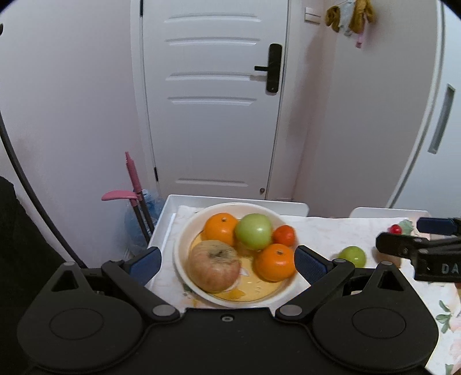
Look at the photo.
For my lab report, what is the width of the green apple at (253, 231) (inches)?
About 2.1 in
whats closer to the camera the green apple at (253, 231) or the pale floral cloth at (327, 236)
The green apple
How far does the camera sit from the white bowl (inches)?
About 15.5 in
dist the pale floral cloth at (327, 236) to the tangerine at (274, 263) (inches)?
About 6.4 in
